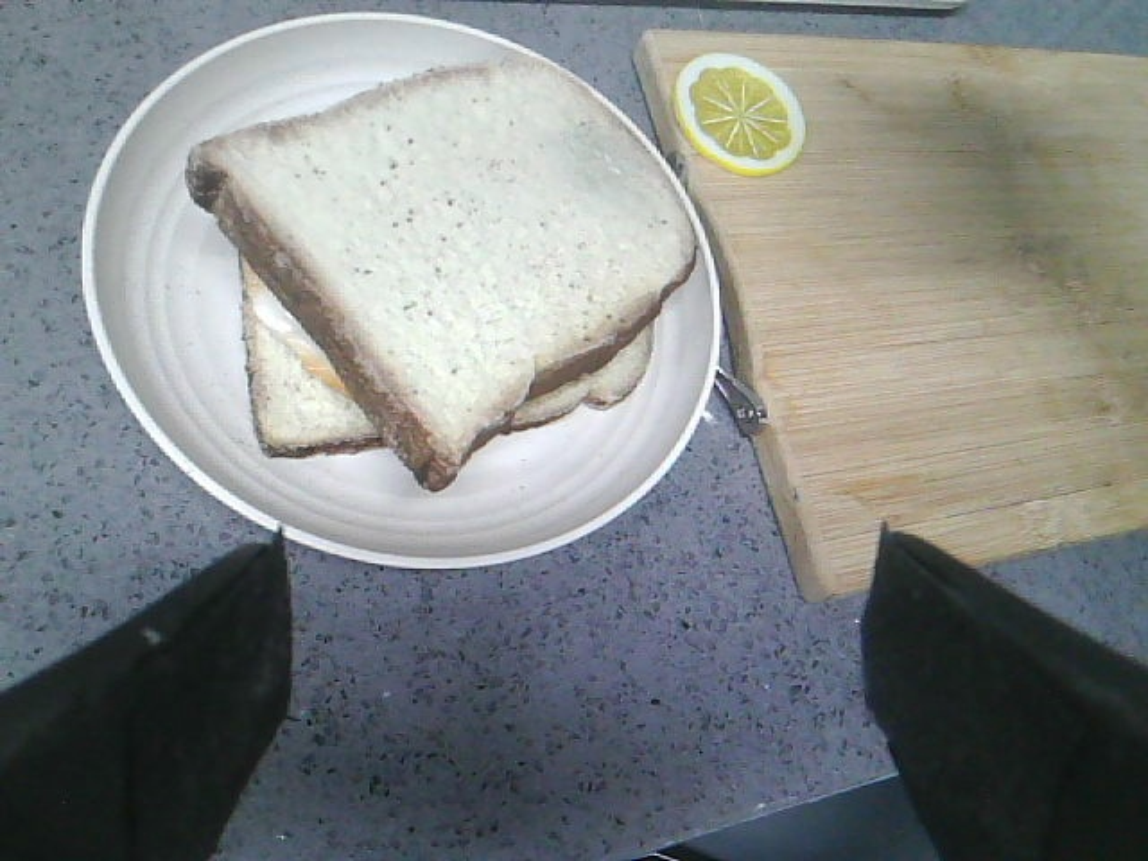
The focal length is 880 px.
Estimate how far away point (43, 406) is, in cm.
25.2
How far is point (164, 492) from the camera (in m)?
0.253
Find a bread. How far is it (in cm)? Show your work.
Position in the image: (469, 232)
Edges: (358, 95), (580, 375)
Apparent size = sqrt((580 - 358)^2 + (375 - 95)^2) = 357 px
Physical size: about 10.6 cm
Depth = focal length * physical size / apparent size = 880 * 10.6 / 357 = 26.1 cm
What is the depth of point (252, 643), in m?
0.091
